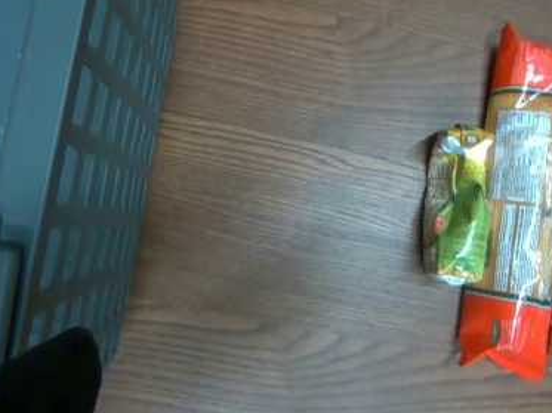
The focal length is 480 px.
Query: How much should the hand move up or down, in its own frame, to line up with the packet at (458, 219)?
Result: Down by 12.5 cm
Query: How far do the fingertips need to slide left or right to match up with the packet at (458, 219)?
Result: Right by 9.2 cm
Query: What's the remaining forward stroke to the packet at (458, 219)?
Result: 26.8 cm
